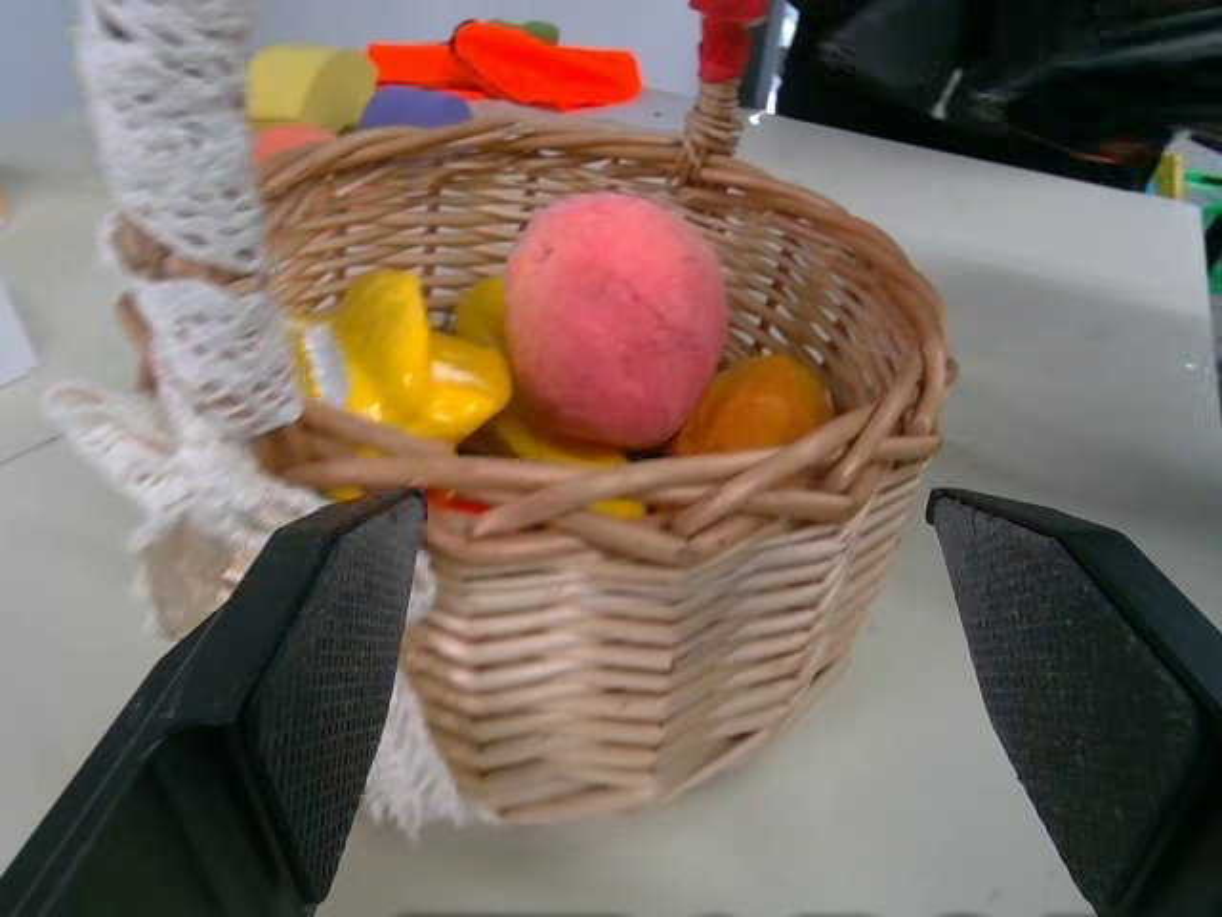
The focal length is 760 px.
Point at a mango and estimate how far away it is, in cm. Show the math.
Position in the image: (758, 402)
Edges: (695, 409), (828, 394)
Size in the image = sqrt((828 - 695)**2 + (409 - 394)**2) = 134 px
Real size ~ 4.0 cm
Distance = focal length * real size / size in the image = 760 * 4.0 / 134 = 22.7 cm
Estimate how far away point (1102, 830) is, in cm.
6.8
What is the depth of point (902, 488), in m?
0.16
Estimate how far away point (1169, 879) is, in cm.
6.1
